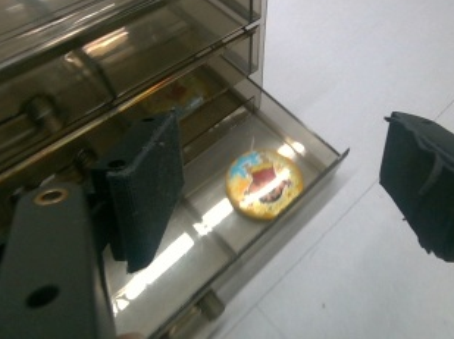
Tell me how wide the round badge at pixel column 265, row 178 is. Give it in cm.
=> Approximately 4.2 centimetres.
